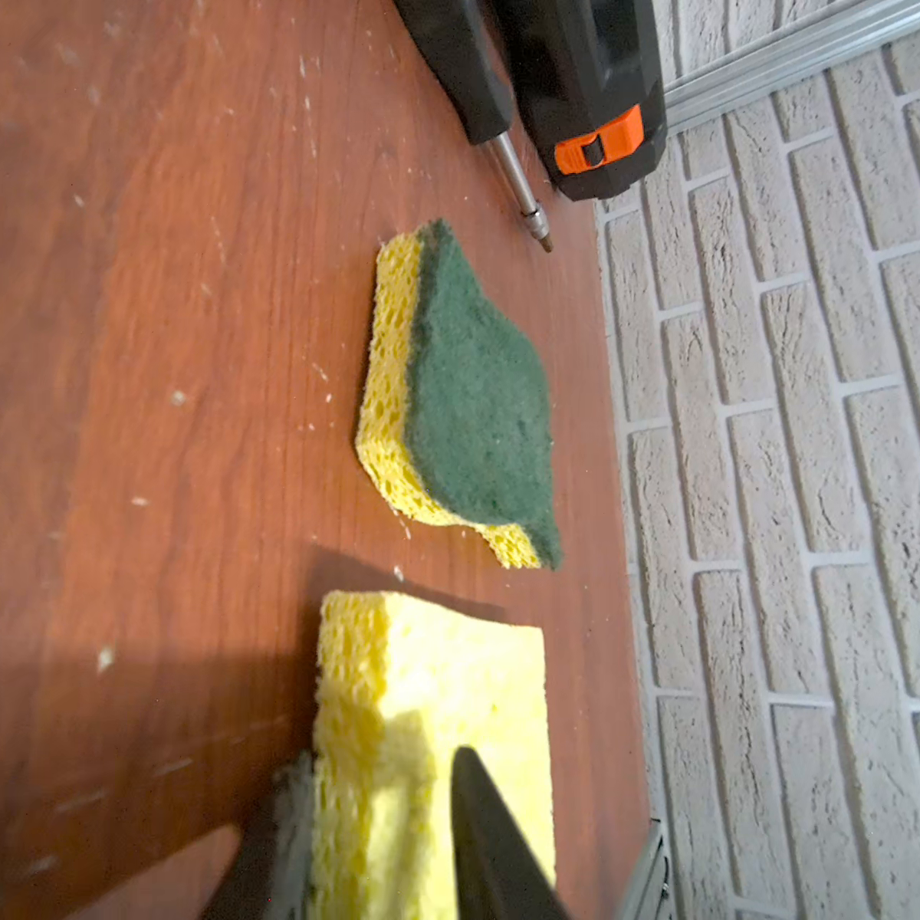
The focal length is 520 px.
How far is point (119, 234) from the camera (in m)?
0.081
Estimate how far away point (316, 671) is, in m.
0.104
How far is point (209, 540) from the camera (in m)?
0.087
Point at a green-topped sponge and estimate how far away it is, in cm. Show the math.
Position in the image: (474, 399)
Endpoints: (435, 221), (461, 526)
Size in pixels = sqrt((461 - 435)^2 + (526 - 221)^2) = 306 px
Actual size ≈ 7.7 cm
Distance from the camera = focal length * actual size / size in pixels = 520 * 7.7 / 306 = 13.1 cm
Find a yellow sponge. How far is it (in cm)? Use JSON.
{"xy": [441, 677], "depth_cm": 9.9}
